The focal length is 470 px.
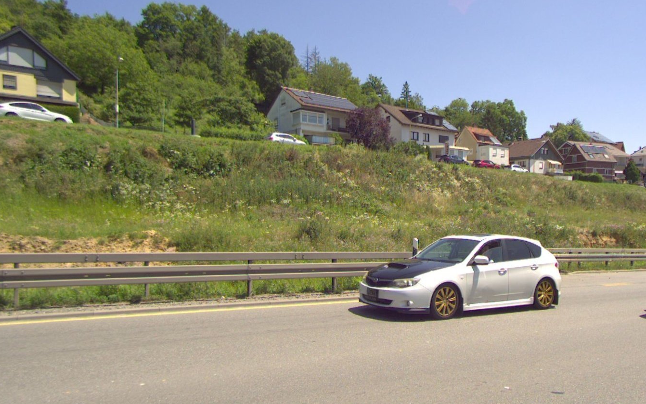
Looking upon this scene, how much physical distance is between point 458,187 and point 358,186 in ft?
43.8

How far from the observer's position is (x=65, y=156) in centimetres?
2728

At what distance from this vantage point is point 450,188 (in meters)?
41.8

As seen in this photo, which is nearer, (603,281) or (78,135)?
(603,281)

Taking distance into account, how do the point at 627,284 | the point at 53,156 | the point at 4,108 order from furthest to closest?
the point at 4,108, the point at 53,156, the point at 627,284

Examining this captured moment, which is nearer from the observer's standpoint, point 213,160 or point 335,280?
point 335,280

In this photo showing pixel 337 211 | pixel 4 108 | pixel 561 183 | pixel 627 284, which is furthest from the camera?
pixel 561 183

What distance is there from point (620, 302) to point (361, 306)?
18.6 feet

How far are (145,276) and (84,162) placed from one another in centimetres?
2190

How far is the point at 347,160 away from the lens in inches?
1460

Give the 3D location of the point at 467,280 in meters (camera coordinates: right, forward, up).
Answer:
(2.56, 8.18, -1.34)

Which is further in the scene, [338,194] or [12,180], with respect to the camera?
[338,194]

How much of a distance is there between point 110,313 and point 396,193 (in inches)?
1097

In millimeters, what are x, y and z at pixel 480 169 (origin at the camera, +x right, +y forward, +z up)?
(17029, 50575, 3429)

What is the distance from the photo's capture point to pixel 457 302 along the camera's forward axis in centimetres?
804

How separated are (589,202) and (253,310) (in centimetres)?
5872

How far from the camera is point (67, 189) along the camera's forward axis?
78.6 feet

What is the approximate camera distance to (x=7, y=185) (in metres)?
23.0

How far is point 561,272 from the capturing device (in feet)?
31.1

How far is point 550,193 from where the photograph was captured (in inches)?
2132

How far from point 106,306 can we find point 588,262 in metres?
19.3

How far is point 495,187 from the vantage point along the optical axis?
46.8 meters

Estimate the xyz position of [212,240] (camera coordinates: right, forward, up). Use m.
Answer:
(-3.28, 14.33, -1.09)
